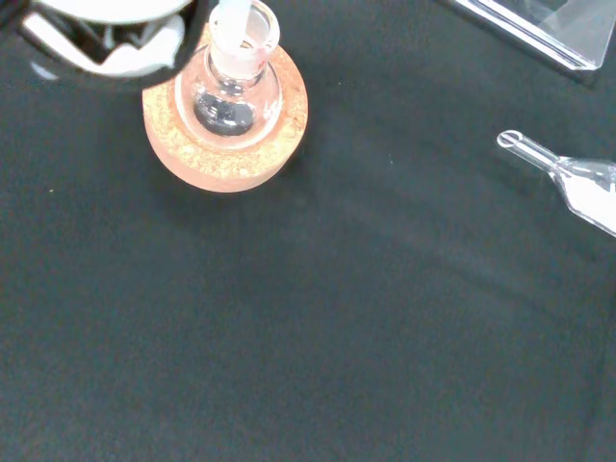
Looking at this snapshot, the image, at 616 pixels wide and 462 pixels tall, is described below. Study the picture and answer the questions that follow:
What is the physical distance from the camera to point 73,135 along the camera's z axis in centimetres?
28.9

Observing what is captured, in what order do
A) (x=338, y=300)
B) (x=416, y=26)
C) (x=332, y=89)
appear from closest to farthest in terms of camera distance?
(x=338, y=300)
(x=332, y=89)
(x=416, y=26)

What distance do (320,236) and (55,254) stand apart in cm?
13.0

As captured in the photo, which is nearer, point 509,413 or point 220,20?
point 220,20

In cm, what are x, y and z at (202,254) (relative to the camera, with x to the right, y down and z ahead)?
(-5.4, 1.1, 29.5)

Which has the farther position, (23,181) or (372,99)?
(372,99)

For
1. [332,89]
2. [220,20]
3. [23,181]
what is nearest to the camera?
[220,20]

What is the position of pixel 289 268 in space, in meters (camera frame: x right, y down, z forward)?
(-0.011, 0.019, 0.306)

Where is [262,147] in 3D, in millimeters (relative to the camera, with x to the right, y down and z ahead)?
(-23, -41, 284)

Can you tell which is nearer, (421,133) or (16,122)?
(16,122)

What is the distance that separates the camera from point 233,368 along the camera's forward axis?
28.9cm

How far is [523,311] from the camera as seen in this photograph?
0.337m

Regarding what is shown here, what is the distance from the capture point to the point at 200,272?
293 millimetres

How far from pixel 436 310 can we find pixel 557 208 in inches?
4.04

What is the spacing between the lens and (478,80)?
356 mm

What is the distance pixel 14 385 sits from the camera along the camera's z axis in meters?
0.264

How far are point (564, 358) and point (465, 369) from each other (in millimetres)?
63

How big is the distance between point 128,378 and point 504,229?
22.0cm

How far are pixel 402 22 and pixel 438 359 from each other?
0.196 meters

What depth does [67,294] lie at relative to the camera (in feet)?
0.905

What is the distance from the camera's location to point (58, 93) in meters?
0.291

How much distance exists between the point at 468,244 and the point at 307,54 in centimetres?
14.1

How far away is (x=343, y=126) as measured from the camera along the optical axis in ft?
1.076
